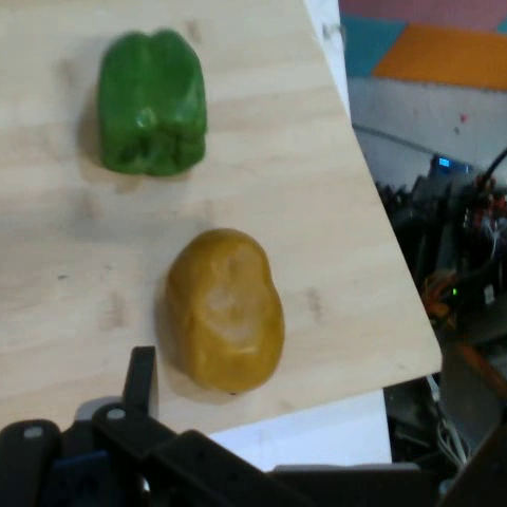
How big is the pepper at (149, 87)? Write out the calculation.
Physical span ≈ 8.5 cm
Edge pixels: (146, 35), (156, 175)
Span in the image = √((156 - 146)² + (175 - 35)²) = 140 px
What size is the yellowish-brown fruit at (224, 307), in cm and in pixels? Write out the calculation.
Physical span ≈ 9.1 cm
Edge pixels: (208, 232), (243, 389)
Span in the image = √((243 - 208)² + (389 - 232)²) = 161 px
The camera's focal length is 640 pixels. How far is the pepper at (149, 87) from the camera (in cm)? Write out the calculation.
Distance from the camera = focal length × physical span / span in the image = 640 × 8.5 / 140 = 38.9 cm
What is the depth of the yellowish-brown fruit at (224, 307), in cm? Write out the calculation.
Distance from the camera = focal length × physical span / span in the image = 640 × 9.1 / 161 = 36.2 cm
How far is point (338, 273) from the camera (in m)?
0.419
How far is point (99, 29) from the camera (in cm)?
46.0
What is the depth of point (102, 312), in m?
0.382
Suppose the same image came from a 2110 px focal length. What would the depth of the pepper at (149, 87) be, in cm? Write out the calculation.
Distance from the camera = focal length × physical span / span in the image = 2110 × 8.5 / 140 = 128.1 cm
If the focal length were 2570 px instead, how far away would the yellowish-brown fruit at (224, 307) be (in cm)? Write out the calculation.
Distance from the camera = focal length × physical span / span in the image = 2570 × 9.1 / 161 = 145.3 cm
